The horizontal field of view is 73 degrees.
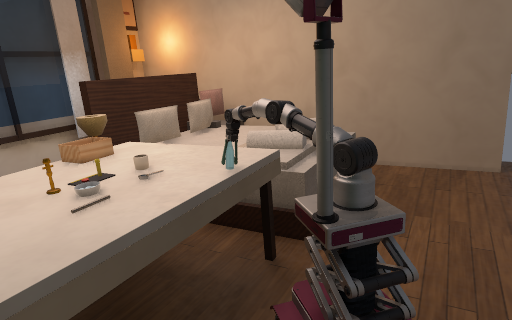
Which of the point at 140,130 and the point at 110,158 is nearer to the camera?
the point at 110,158

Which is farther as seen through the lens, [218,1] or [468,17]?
[218,1]

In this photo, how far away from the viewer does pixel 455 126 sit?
377.5 cm

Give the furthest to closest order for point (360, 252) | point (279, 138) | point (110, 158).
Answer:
point (279, 138) > point (110, 158) > point (360, 252)

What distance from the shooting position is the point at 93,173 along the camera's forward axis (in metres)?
1.978

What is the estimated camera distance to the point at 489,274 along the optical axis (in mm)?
2024

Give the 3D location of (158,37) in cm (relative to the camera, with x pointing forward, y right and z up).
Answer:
(544.3, -154.4, 193.9)

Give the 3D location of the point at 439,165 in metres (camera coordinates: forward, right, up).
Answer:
(3.955, 2.111, -0.063)

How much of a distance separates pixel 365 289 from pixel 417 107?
331.8cm

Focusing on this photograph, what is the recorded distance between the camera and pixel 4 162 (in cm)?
404.6

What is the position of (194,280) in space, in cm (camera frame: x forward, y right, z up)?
(219.0, -39.2, -76.8)

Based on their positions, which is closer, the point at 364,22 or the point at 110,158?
the point at 110,158

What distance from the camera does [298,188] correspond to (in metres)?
2.539

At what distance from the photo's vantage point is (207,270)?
7.512 ft

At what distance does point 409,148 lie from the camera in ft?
13.334

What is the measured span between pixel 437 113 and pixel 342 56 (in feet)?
4.149

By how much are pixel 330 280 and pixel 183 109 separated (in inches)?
142.83

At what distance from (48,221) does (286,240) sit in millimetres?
1680

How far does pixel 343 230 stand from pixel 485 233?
1.978 m

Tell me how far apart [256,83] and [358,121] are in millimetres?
1502

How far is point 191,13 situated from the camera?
503.3 cm

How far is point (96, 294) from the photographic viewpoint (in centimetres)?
108.8

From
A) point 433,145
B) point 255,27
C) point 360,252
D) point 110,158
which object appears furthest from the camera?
point 255,27
